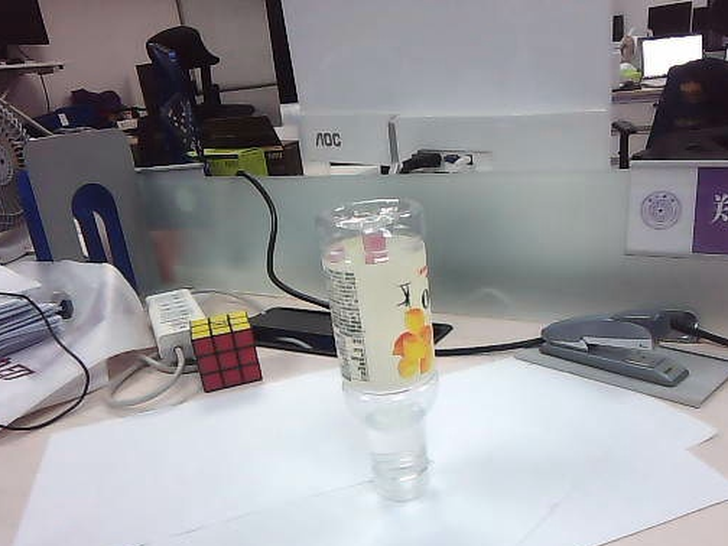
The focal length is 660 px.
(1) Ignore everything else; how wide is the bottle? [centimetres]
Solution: 6.2 cm
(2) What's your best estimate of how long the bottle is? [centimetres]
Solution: 20.3 cm
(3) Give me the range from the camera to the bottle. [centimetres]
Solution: 39.4 cm
